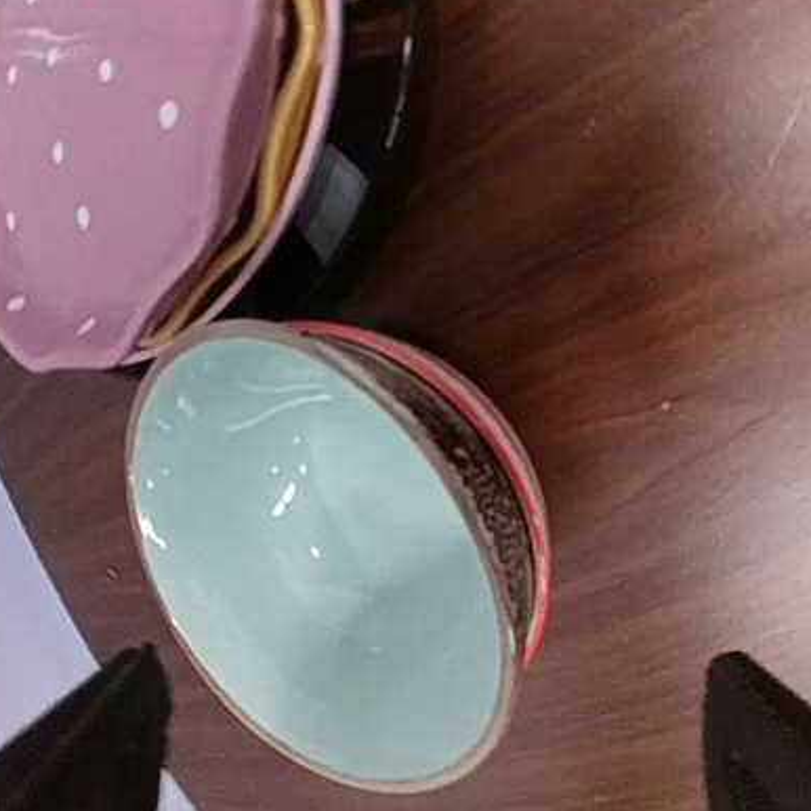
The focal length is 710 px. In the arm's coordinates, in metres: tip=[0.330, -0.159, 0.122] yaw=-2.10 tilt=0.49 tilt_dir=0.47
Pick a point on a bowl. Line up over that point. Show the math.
Bowl: at (333, 526)
Where the gripper would land: (507, 601)
Error right in the picture: about -0.066 m
Error up in the picture: about -0.016 m (measured parallel to the ground, though from here the point appears above the landing spot)
Picture right, in the arm's axes = (cos(yaw), sin(yaw)) = (cos(-2.10), sin(-2.10)) = (-0.505, -0.863)
Picture up, in the arm's axes = (-sin(yaw), cos(yaw)) = (0.863, -0.505)
Move = error right * picture right + error up * picture up = -0.066 * (-0.505, -0.863) + (-0.016) * (0.863, -0.505) = (0.020, 0.065) m
Goal = tip + move = (0.330, -0.159) + (0.020, 0.065) = (0.350, -0.094) m
Length of the move = sqrt(0.020^2 + 0.065^2) = 0.068 m
Lined up before moving (within 0.02 m)? 0.068 >= 0.02, so no
